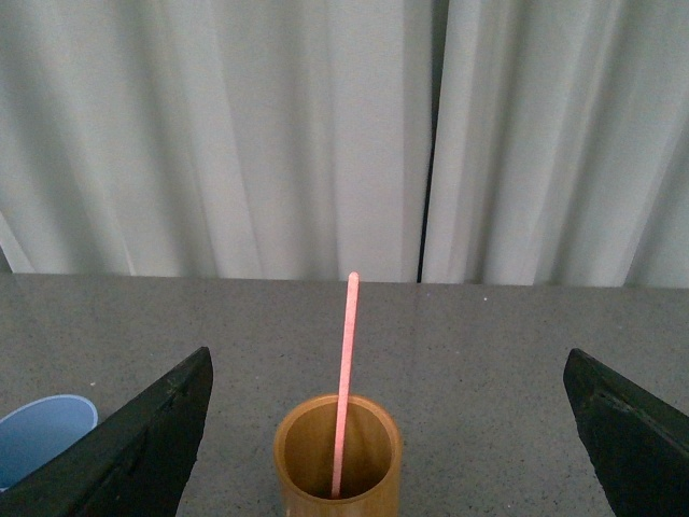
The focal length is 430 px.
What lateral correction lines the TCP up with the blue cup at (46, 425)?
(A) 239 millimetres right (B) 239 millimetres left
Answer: B
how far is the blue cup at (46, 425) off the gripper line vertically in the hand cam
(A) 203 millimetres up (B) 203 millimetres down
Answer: B
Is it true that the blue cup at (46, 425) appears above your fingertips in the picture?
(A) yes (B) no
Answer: B
